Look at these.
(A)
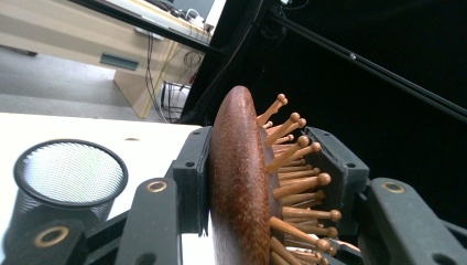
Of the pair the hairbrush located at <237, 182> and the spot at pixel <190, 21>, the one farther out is the spot at pixel <190, 21>.
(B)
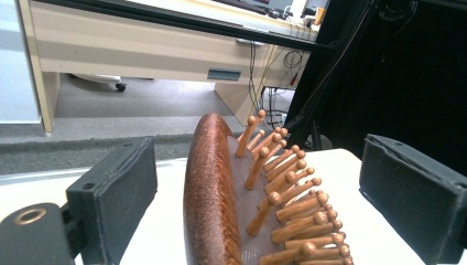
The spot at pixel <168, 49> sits 121.3 cm from the camera.
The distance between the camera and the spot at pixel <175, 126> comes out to 152.5 cm.
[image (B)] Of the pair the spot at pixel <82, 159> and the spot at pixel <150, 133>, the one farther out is the spot at pixel <150, 133>.
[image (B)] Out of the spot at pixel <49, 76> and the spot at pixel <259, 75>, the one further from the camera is the spot at pixel <259, 75>.
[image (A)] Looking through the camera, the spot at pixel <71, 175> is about 24.1 cm away.
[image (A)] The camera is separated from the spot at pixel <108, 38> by 129.4 cm.
